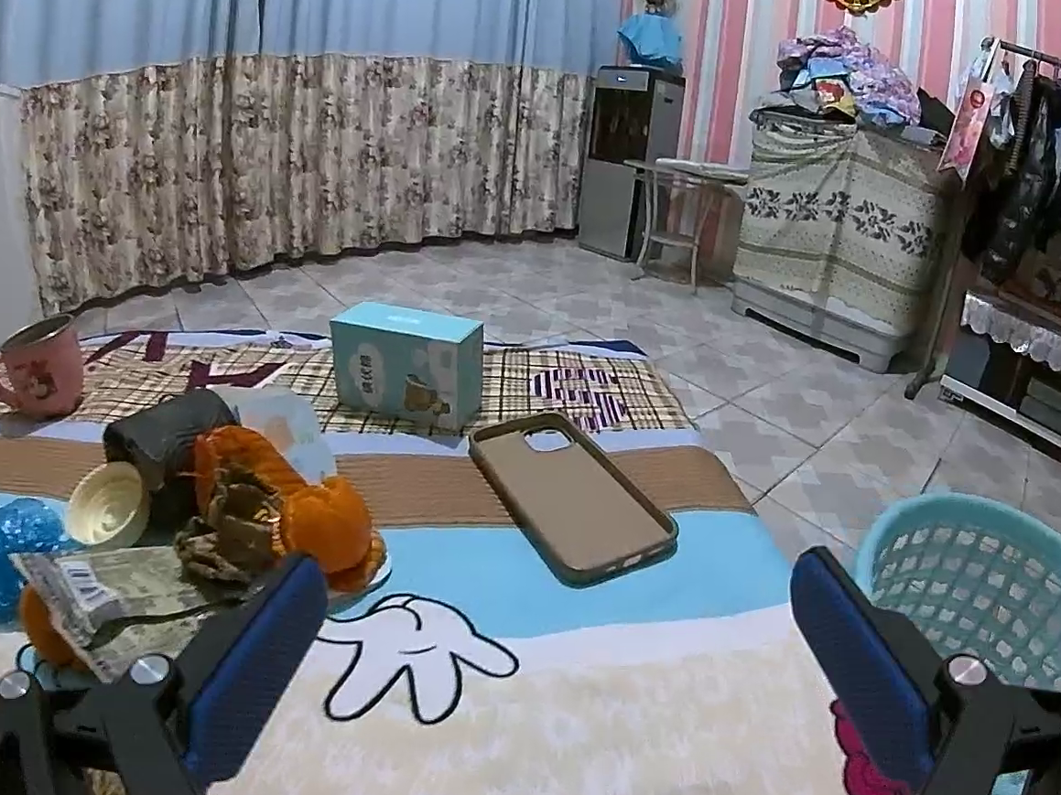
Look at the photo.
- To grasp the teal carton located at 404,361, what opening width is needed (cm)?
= 7.9
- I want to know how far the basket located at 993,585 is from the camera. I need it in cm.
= 31.7
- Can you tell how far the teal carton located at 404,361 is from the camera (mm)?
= 387
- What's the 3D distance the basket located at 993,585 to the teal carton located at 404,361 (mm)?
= 480
